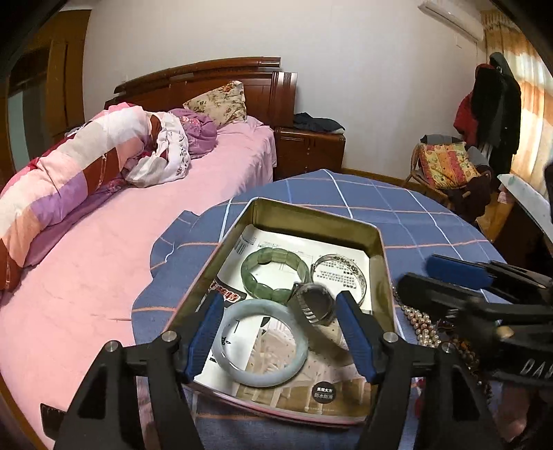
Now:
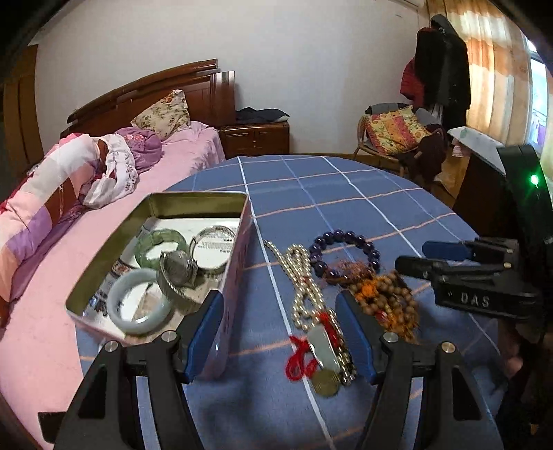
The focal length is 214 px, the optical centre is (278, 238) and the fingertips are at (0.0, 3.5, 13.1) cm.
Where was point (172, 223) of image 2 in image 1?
[276, 239]
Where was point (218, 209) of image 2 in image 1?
[337, 235]
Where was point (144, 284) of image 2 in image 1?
[258, 317]
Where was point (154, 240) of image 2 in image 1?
[261, 259]
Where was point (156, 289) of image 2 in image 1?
[276, 326]
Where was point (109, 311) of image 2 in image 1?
[219, 355]
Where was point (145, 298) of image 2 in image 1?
[262, 337]
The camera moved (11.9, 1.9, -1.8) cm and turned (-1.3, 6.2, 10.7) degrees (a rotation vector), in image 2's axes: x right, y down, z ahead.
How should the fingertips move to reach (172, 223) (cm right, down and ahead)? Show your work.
In image 1: (276, 239)
Lens distortion: too large to triangulate
Depth ~ 27.3 cm
Right of the camera ~ -14.9 cm
Down from the camera ~ -2.1 cm
Offset = (right, down, depth) - fingertips = (-14.9, -2.1, 27.3) - (0.0, 3.5, 13.1) = (-14.9, -5.6, 14.2) cm
Would the fingertips close on that exact spot? no
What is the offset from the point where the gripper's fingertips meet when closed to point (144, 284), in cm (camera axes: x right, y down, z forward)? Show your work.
In image 1: (258, 317)
Lens distortion: too large to triangulate
Depth ~ 19.2 cm
Right of the camera ~ -14.3 cm
Down from the camera ~ 4.8 cm
Offset = (right, down, depth) - fingertips = (-14.3, 4.8, 19.2) - (0.0, 3.5, 13.1) = (-14.3, 1.3, 6.1) cm
Would the fingertips close on that exact spot? no
